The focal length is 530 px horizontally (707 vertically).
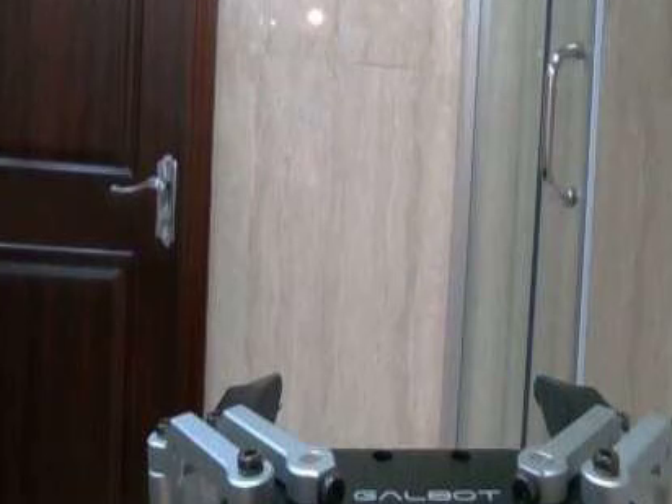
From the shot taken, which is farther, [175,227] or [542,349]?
[175,227]

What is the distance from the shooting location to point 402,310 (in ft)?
3.740

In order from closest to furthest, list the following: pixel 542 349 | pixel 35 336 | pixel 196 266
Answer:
pixel 542 349, pixel 196 266, pixel 35 336

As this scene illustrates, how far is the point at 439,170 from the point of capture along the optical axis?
1.122m

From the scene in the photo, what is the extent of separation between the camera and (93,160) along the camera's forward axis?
3.950ft

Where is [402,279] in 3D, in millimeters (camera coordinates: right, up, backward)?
(145, -44, -1136)

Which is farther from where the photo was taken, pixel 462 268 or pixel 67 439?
pixel 67 439

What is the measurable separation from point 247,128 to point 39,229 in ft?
1.655

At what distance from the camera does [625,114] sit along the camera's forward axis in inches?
44.39

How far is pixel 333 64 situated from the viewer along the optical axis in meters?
1.101

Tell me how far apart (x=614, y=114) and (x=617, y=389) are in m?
0.471

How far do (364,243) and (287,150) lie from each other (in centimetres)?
21.9

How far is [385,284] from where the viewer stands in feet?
3.726

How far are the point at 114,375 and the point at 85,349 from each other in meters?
0.078

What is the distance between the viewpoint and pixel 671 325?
116.2cm

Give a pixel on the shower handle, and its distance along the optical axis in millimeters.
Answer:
[557, 124], 689 millimeters

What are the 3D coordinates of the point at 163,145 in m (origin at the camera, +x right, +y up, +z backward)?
(-0.382, 0.180, -1.202)

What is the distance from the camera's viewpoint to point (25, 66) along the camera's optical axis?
46.82 inches
